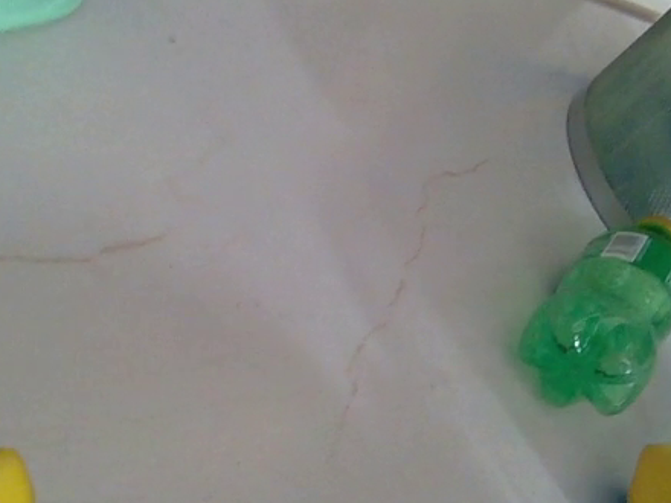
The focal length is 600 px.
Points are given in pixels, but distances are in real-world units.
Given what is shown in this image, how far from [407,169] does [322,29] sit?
0.105 meters

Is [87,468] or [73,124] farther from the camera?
[73,124]

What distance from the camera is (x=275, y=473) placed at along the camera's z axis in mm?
231

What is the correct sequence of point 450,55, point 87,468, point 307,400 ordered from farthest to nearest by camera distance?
point 450,55, point 307,400, point 87,468

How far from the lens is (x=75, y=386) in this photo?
21.0 centimetres

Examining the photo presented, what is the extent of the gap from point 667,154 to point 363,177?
0.694 feet

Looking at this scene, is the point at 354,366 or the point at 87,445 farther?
the point at 354,366

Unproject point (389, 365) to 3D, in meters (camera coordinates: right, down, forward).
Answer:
(0.025, 0.053, 0.281)

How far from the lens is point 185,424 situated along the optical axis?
0.223 metres

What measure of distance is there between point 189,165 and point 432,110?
17.9cm

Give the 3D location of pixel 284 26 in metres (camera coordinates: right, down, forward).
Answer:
(-0.030, -0.133, 0.354)

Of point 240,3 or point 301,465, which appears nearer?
point 301,465

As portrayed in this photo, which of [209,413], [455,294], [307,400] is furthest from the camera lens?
[455,294]

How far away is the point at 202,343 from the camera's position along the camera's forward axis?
0.240 meters

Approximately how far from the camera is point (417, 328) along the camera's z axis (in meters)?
0.299

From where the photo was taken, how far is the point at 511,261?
0.359 metres

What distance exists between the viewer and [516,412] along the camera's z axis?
0.306 metres

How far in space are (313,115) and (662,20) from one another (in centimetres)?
26.9

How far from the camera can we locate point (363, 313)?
0.942ft

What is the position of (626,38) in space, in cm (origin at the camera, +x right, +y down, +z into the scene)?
(28.7, -21.0, 59.7)

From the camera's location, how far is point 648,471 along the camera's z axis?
0.090 metres

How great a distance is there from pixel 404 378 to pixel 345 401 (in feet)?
0.117

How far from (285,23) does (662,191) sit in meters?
0.267
